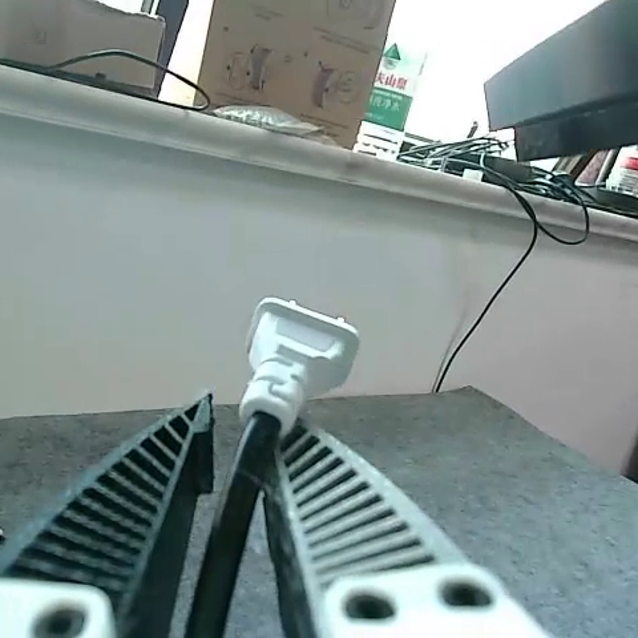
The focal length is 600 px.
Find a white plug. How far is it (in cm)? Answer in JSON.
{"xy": [302, 351], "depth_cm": 12.2}
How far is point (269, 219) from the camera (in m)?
0.540
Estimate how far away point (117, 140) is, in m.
0.451
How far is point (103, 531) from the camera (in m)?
0.090
